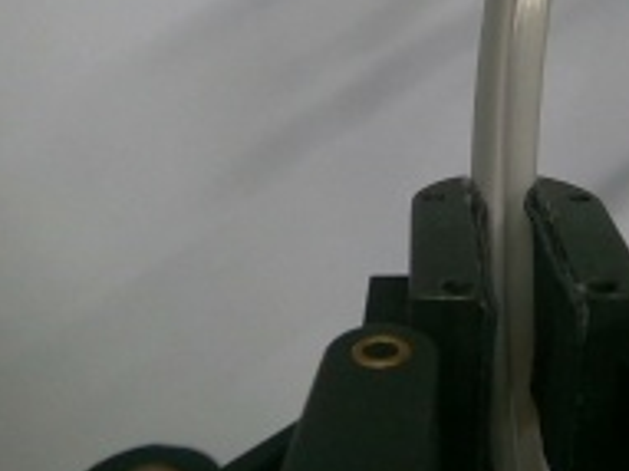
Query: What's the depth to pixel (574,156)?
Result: 0.186m
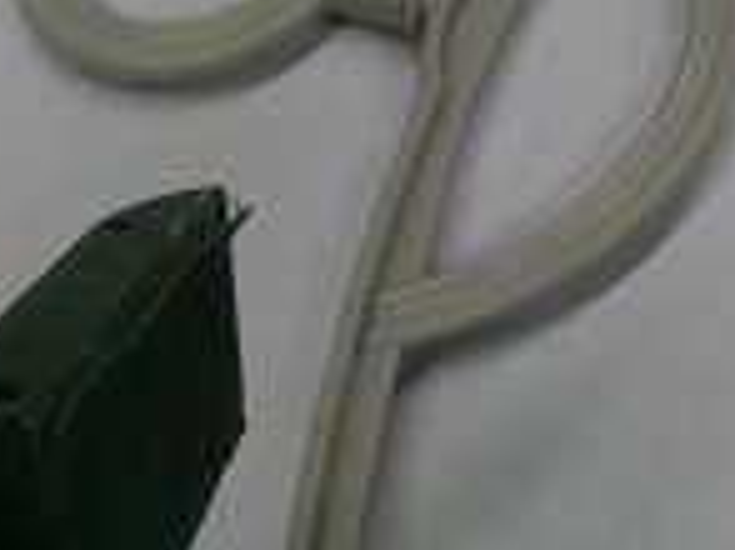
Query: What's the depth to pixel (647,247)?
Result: 0.170m
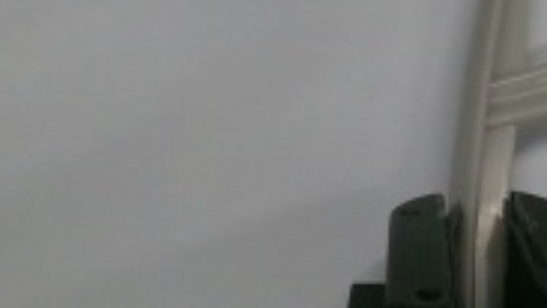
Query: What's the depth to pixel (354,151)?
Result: 0.117m
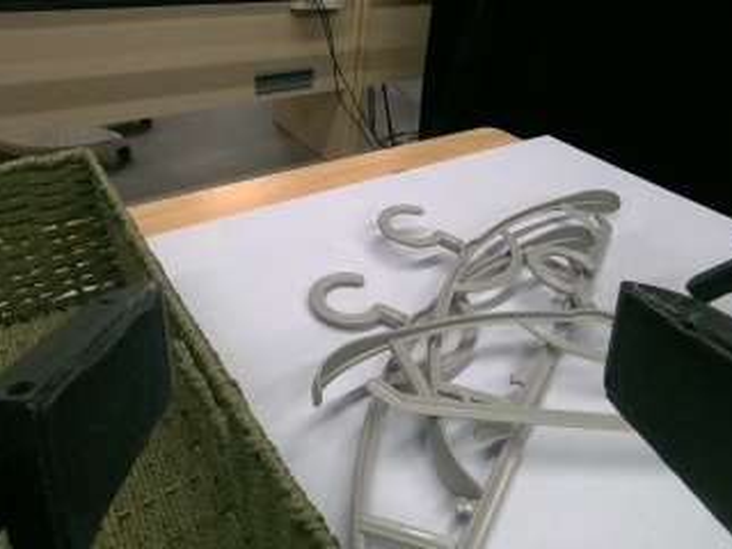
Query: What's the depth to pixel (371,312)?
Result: 0.388m
